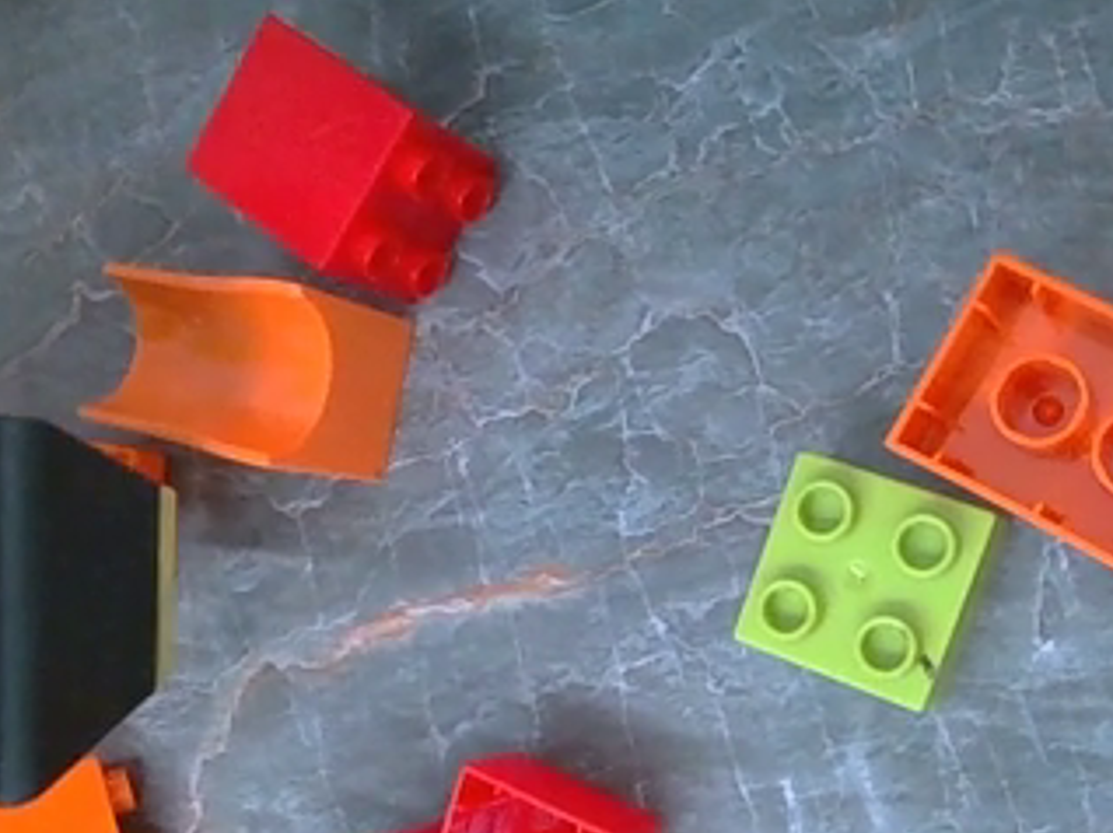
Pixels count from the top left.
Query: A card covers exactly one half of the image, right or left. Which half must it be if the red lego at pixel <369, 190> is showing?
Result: Right.
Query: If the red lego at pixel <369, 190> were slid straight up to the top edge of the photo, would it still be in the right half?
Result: No.
